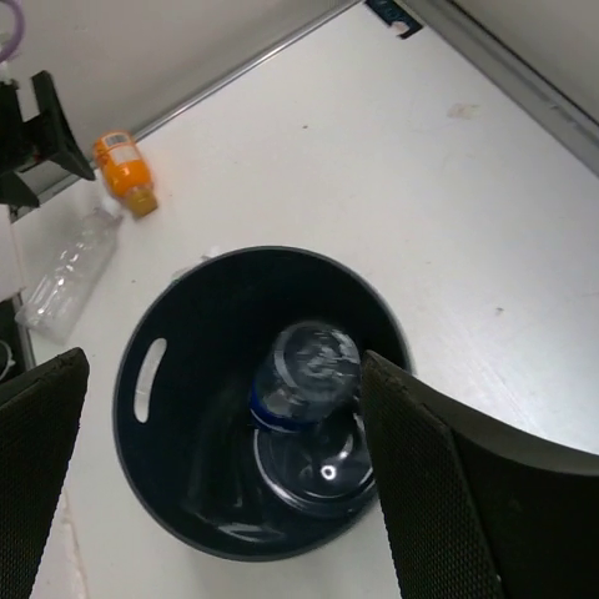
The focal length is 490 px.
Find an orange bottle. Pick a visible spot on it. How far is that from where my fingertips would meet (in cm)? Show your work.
Where the fingertips would meet: at (221, 361), depth ≈ 14.9 cm
Orange bottle: at (121, 162), depth ≈ 67.7 cm
Forward = object depth - fingertip depth = 67.7 - 14.9 = 52.8 cm
Right of the fingertips ≈ -16.1 cm
Down from the fingertips ≈ -21.7 cm
Total distance = √(forward² + right² + down²) = √(52.8² + (-16.1)² + (-21.7)²) = 59.3 cm
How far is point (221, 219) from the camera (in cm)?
65.9
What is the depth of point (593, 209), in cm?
50.3
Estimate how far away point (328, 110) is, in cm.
66.6
